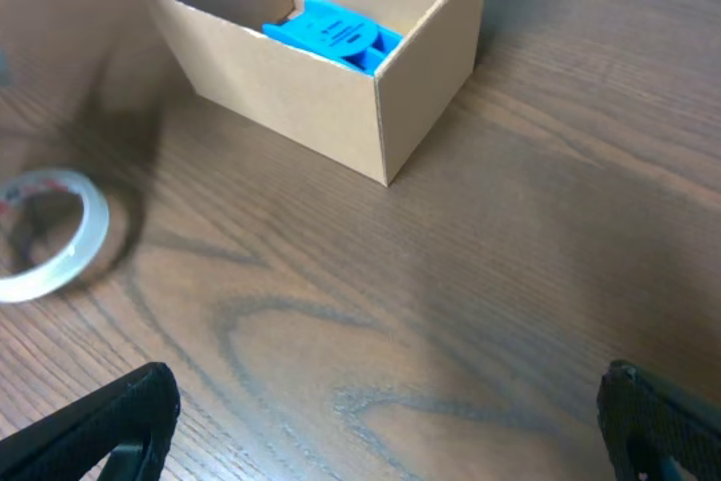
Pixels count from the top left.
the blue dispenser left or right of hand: left
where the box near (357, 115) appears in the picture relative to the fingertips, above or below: above
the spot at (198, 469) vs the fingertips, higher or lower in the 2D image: lower
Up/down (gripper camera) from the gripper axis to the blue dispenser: up
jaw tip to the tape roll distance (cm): 29.1
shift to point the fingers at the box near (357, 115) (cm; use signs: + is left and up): [+1.8, +3.0]
